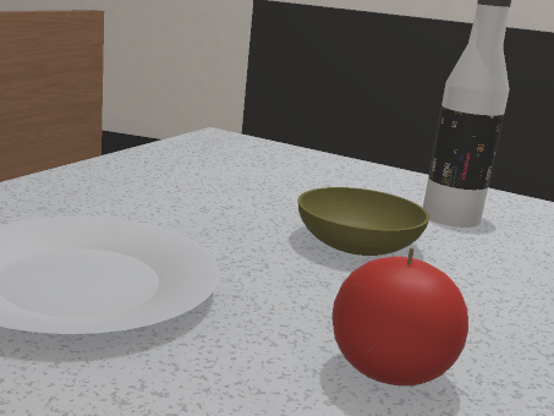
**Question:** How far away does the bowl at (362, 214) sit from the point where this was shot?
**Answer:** 27.6 in

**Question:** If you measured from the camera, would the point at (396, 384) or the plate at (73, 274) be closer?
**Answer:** the point at (396, 384)

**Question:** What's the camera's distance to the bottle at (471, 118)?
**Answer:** 27.8 in

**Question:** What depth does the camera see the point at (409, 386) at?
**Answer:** 17.4 in

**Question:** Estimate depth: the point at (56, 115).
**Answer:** 42.6 in

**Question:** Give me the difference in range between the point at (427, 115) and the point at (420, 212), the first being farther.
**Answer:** 14.3 in

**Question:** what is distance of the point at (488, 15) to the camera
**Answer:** 27.2 in

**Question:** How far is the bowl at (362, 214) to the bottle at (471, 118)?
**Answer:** 5.5 in

